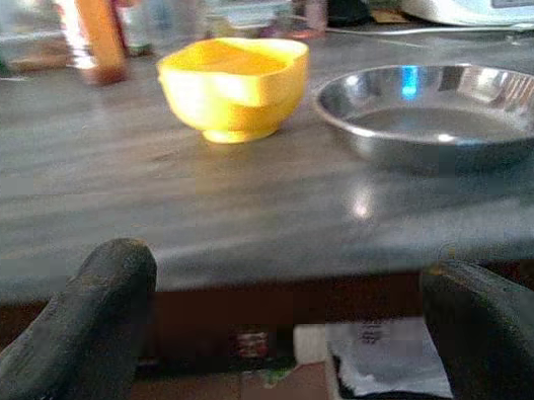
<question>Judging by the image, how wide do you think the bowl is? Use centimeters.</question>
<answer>It's about 9.8 centimetres across.</answer>
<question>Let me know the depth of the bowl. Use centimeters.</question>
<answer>Estimated at 24.8 centimetres.</answer>
